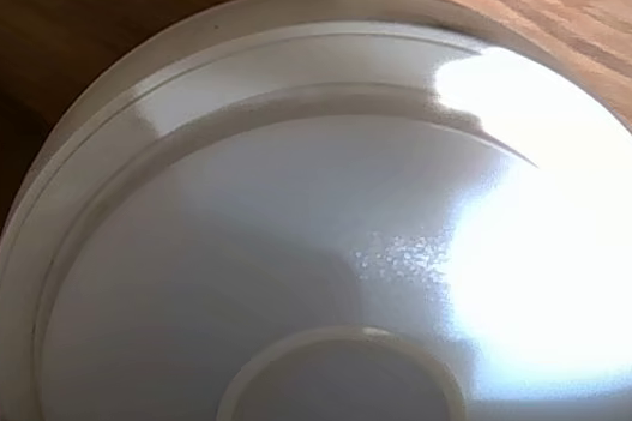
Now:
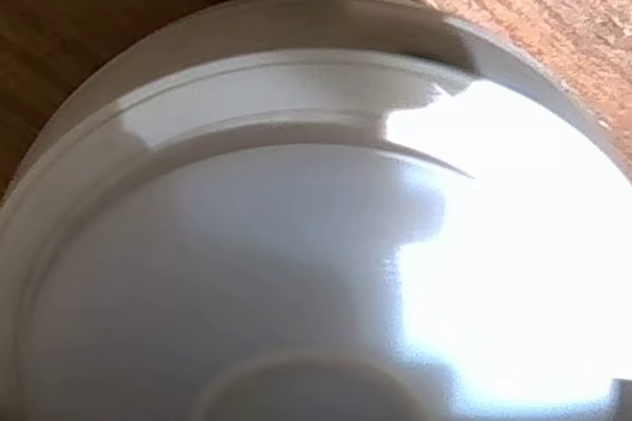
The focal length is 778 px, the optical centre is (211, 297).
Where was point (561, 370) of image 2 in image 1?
moved
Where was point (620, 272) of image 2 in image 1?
moved
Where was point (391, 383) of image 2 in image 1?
moved
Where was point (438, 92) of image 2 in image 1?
moved
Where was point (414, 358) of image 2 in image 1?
moved
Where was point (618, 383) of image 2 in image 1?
on the gripper
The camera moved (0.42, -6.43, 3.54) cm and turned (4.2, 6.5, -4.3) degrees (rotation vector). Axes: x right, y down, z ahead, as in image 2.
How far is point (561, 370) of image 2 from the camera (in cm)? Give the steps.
In image 1: it moved, so can't triangulate
Depth by eye ≈ 7.6 cm
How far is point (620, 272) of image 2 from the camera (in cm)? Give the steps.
In image 1: it moved, so can't triangulate
Depth by eye ≈ 7.3 cm
